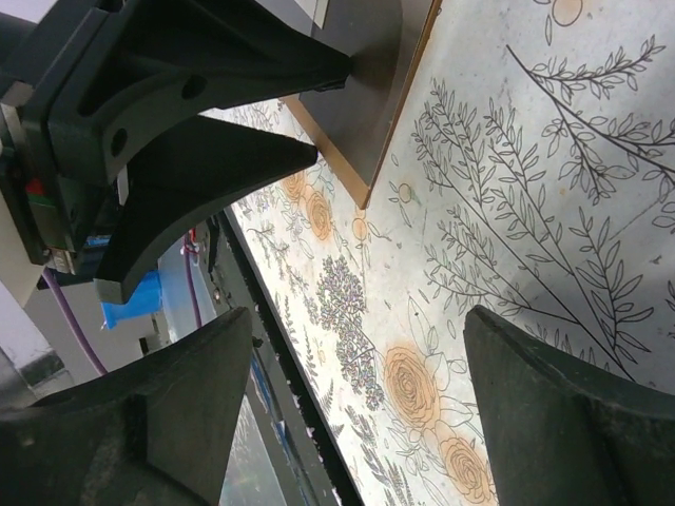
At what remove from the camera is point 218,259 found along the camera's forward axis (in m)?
0.473

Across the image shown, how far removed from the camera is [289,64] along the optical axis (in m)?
0.178

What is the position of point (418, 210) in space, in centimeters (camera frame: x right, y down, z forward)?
(3.2, -1.7, 17.9)

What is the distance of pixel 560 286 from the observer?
5.03 inches

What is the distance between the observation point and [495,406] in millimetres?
114

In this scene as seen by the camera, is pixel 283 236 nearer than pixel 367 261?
No

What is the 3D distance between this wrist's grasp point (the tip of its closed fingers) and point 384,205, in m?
0.067

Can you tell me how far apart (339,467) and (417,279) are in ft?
0.587

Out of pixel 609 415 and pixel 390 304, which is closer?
pixel 609 415

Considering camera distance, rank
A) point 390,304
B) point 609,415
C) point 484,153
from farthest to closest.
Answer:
point 390,304 > point 484,153 > point 609,415

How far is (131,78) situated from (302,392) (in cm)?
26.2

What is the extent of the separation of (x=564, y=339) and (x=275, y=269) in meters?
0.234

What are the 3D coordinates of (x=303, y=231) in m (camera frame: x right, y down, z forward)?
(-0.021, -0.013, 0.281)

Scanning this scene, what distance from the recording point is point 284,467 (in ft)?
1.290

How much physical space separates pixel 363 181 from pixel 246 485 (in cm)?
47.0

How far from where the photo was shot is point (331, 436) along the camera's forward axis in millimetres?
307

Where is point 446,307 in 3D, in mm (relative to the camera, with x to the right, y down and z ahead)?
(42, 21, 174)

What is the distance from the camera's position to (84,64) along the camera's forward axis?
0.411 ft

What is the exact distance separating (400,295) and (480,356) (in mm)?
74

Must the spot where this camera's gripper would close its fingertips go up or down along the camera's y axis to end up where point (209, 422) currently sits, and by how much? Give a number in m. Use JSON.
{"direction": "down", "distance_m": 0.020}

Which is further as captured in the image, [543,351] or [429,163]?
[429,163]

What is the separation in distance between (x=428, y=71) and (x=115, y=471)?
15.0cm

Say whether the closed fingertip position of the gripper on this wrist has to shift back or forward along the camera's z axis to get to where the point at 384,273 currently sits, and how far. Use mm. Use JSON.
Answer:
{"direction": "forward", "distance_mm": 60}

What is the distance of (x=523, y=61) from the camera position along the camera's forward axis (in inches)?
4.99

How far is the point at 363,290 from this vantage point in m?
0.228

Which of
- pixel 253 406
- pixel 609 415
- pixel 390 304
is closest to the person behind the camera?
pixel 609 415

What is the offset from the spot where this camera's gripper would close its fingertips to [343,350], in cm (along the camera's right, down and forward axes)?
(-0.3, 3.5, 11.0)
